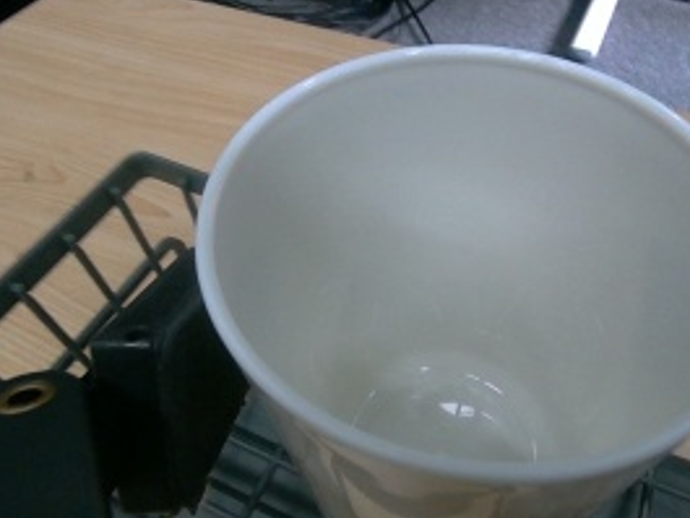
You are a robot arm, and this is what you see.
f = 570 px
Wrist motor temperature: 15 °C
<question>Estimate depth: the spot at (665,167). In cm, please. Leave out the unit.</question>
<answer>7.9</answer>
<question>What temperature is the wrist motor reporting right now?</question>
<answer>15 °C</answer>
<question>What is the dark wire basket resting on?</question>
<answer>The dark basket is resting on a wooden surface.</answer>
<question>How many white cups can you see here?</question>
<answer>Just one.</answer>
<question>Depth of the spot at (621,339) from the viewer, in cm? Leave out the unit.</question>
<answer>9.2</answer>
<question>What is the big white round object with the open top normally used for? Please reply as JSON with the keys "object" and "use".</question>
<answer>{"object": "cup", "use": "holding drinks"}</answer>
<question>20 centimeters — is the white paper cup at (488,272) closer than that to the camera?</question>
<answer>yes</answer>
